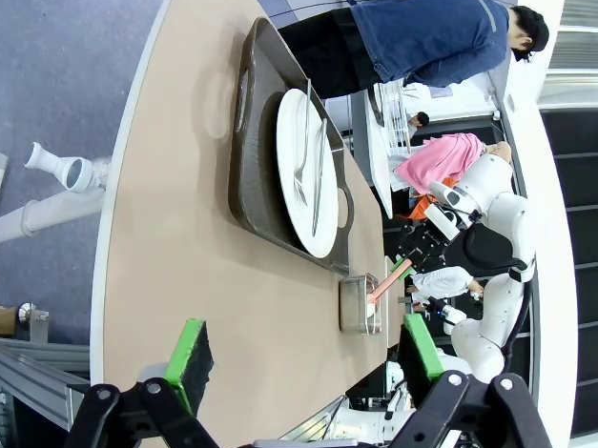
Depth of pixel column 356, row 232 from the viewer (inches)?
approx. 34 inches

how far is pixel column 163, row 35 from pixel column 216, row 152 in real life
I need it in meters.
approx. 0.12 meters

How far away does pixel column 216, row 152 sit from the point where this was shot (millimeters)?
approx. 324 millimeters

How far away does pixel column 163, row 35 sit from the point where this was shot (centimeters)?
approx. 25 centimeters

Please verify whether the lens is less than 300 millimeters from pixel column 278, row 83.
no

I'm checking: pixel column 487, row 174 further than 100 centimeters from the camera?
no

